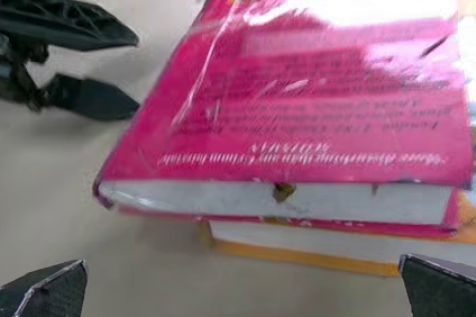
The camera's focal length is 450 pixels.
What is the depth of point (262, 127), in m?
0.20
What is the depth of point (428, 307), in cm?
9.0
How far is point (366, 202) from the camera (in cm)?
17.6
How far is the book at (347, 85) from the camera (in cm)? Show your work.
Actual span ≈ 14.8 cm
Opposite edges: (161, 78), (463, 90)
Apparent span = √((463 - 161)² + (90 - 78)²) = 302 px
Distance from the camera = focal length × actual span / apparent span = 450 × 14.8 / 302 = 22.1 cm
